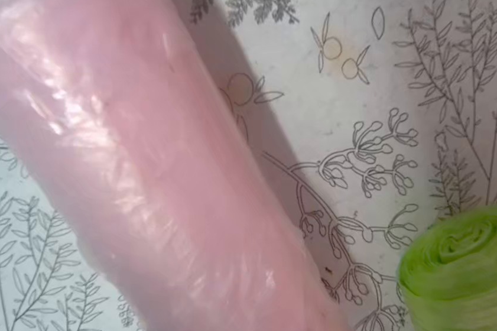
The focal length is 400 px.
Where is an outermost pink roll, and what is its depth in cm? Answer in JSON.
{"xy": [77, 61], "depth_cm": 8.8}
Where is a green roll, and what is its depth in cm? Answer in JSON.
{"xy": [483, 271], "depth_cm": 12.6}
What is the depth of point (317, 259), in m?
0.16
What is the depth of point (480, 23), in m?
0.14
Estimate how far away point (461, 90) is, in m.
0.15
